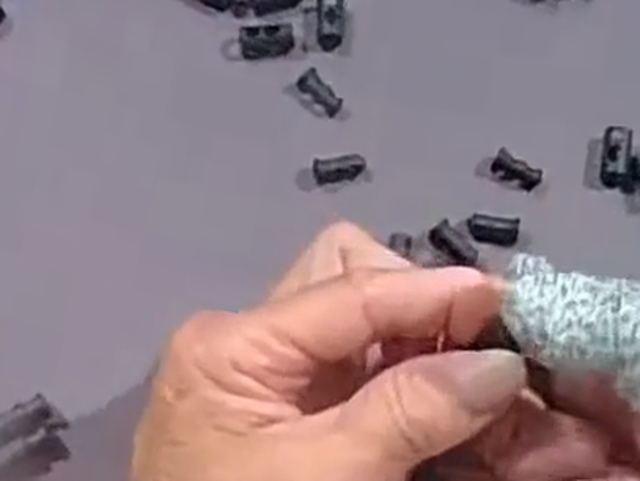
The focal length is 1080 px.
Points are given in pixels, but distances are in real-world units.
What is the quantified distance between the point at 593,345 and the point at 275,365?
0.07 metres

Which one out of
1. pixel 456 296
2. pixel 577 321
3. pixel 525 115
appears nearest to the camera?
pixel 577 321

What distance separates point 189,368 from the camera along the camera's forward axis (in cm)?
25.6

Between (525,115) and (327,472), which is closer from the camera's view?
(327,472)

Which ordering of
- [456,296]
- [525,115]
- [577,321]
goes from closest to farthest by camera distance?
[577,321] < [456,296] < [525,115]

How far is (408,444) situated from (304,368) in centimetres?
3.1

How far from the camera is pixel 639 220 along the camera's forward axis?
0.71m

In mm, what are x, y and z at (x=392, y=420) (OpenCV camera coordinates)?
(16, 41, 242)

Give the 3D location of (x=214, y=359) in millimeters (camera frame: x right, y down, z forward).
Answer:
(-25, 28, 253)

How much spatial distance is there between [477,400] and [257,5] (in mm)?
180

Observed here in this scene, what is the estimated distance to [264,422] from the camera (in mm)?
250

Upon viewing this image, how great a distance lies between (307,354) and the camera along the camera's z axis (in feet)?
0.84

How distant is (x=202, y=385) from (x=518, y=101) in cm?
26.1

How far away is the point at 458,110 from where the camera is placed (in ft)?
1.51

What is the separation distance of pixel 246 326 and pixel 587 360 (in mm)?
79

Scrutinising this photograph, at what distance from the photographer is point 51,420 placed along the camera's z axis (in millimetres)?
312

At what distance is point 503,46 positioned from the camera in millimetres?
459

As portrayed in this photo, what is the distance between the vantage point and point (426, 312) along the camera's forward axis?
255 mm

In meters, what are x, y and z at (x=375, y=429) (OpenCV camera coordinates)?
(0.012, 0.043, 0.241)

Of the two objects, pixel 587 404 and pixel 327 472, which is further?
pixel 587 404

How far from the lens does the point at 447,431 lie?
0.25m
